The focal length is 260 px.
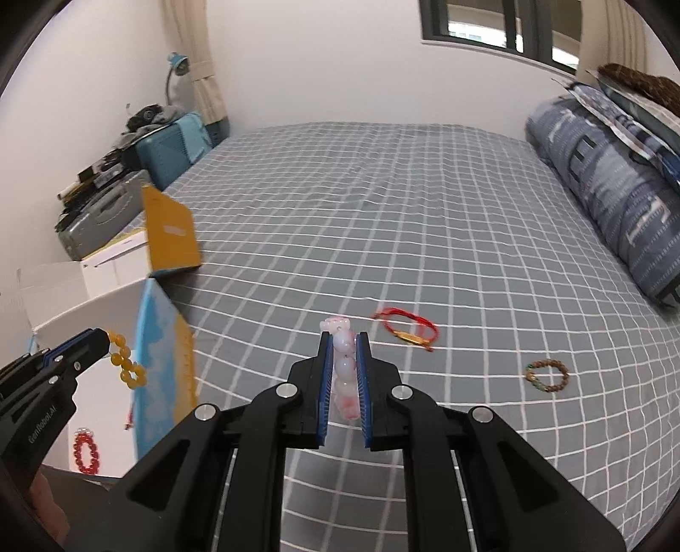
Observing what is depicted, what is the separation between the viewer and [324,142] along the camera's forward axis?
88.9 cm

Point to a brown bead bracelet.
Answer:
(547, 376)

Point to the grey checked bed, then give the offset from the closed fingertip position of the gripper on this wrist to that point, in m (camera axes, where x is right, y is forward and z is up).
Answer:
(382, 203), offset (0.082, 0.460, 0.205)

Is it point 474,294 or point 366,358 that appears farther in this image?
point 474,294

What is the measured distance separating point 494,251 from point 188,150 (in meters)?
1.227

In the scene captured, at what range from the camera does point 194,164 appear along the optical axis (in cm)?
98.1

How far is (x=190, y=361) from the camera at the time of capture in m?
0.292

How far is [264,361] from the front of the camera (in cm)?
30.3

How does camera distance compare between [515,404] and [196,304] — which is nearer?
[515,404]

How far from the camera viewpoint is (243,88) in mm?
945

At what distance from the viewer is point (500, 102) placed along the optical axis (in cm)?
75.4

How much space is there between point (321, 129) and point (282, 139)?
0.164 m

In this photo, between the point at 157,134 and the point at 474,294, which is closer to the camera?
the point at 474,294

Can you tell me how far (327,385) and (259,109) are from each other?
1.327 meters

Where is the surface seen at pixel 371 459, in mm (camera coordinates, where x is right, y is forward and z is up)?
(24, 213, -183)

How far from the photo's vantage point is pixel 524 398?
23.2cm

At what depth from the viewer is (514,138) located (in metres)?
0.821

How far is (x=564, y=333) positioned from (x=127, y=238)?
2.710 ft

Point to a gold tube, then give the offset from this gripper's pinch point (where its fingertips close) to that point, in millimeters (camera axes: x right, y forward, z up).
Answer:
[413, 339], offset (81, 182, -42)

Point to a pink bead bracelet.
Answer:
[344, 369]

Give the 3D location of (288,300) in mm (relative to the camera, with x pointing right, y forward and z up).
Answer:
(-87, 380, -37)
